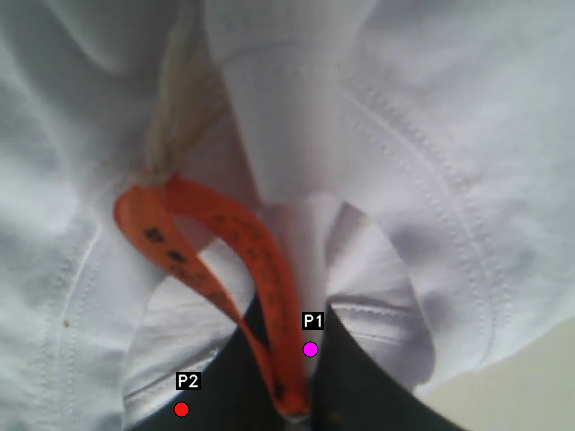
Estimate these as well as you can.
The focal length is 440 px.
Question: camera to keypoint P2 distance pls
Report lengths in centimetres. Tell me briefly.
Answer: From the lens, keypoint P2 is about 6.5 cm away.

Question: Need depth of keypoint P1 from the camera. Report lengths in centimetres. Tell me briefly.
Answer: Keypoint P1 is at a depth of 8.5 cm.

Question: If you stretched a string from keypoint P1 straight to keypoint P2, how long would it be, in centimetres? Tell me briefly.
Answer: A string stretched from keypoint P1 to keypoint P2 would measure 2.8 cm.

